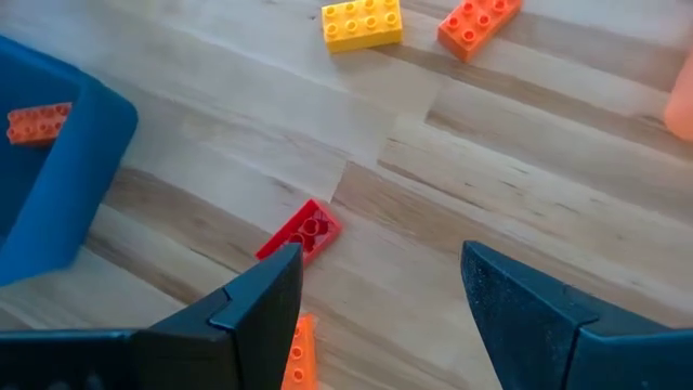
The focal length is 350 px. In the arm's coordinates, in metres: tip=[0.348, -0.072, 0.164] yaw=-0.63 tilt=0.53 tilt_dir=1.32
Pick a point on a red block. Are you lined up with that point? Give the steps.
Red block: at (311, 229)
Where the gripper would land: (415, 247)
Gap right in the picture: about -0.079 m
Gap up in the picture: about 0.014 m
Picture right, in the arm's axes = (cos(yaw), sin(yaw)) = (cos(-0.63), sin(-0.63)) = (0.808, -0.589)
Picture up, in the arm's axes = (-sin(yaw), cos(yaw)) = (0.589, 0.808)
Move = gap right * picture right + gap up * picture up = -0.079 * (0.808, -0.589) + 0.014 * (0.589, 0.808) = (-0.056, 0.058) m
New position = tip + move = (0.348, -0.072) + (-0.056, 0.058) = (0.292, -0.014) m
Distance to move = sqrt((-0.056)^2 + 0.058^2) = 0.081 m
Lined up (within 0.02 m)? 0.081 >= 0.02, so no
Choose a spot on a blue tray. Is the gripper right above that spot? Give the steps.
Blue tray: at (56, 178)
Where the gripper would land: (415, 247)
Gap right in the picture: about -0.272 m
Gap up in the picture: about 0.054 m
Picture right, in the arm's axes = (cos(yaw), sin(yaw)) = (cos(-0.63), sin(-0.63)) = (0.808, -0.589)
Picture up, in the arm's axes = (-sin(yaw), cos(yaw)) = (0.589, 0.808)
Move = gap right * picture right + gap up * picture up = -0.272 * (0.808, -0.589) + 0.054 * (0.589, 0.808) = (-0.188, 0.204) m
New position = tip + move = (0.348, -0.072) + (-0.188, 0.204) = (0.160, 0.132) m
Distance to move = sqrt((-0.188)^2 + 0.204^2) = 0.277 m
Lined up (within 0.02 m)? 0.277 >= 0.02, so no
